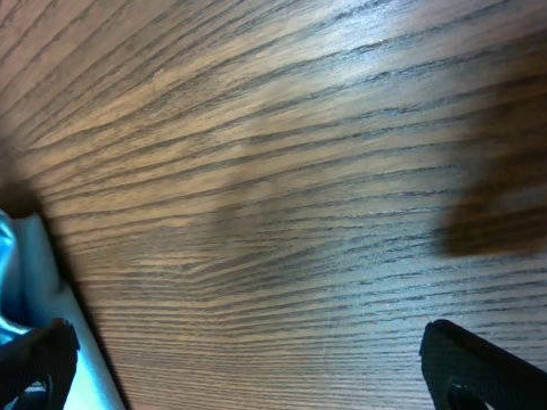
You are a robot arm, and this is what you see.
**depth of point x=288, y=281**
Approximately 14.1 centimetres.

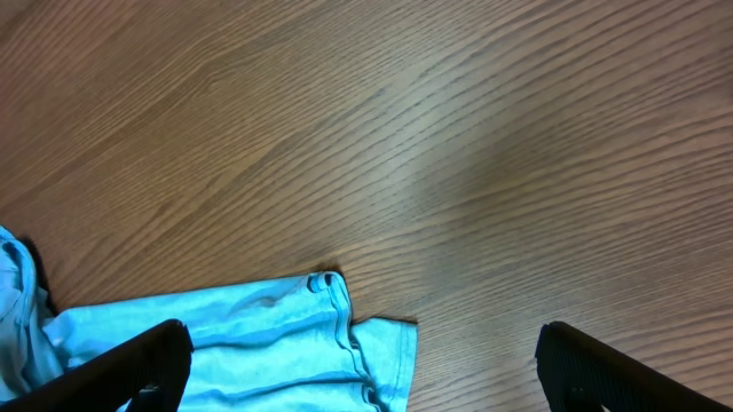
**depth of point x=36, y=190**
Approximately 45.1 centimetres.

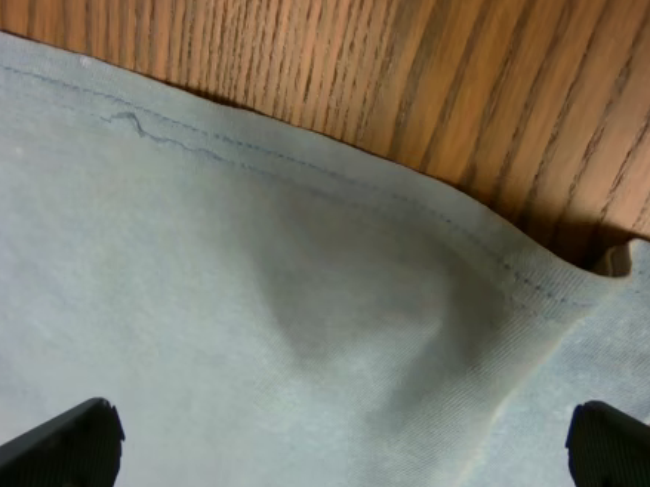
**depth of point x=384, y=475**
Approximately 18.1 centimetres.

